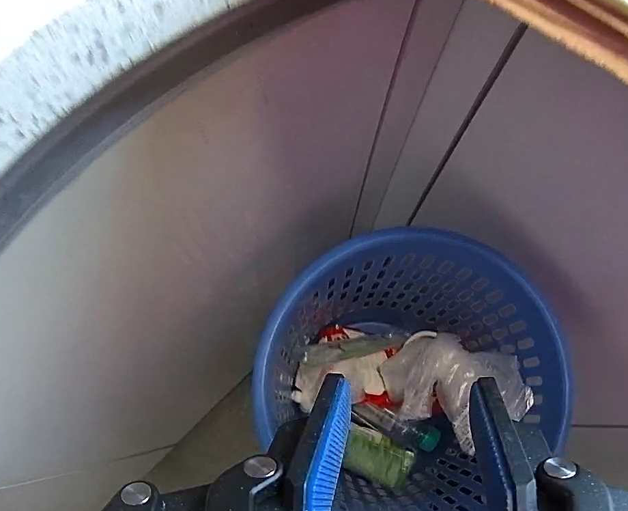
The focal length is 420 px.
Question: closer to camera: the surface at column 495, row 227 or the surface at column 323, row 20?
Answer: the surface at column 323, row 20

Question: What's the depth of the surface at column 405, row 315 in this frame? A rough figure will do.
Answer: around 46 cm

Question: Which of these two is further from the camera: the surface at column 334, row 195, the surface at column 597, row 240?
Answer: the surface at column 334, row 195

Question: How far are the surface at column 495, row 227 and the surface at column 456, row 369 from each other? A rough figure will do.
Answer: around 14 cm

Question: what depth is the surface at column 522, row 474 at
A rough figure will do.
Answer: around 6 cm

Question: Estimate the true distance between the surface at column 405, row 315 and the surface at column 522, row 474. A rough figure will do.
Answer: around 40 cm

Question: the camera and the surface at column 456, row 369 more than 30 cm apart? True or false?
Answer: true

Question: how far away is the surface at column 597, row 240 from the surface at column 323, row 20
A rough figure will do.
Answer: around 26 cm

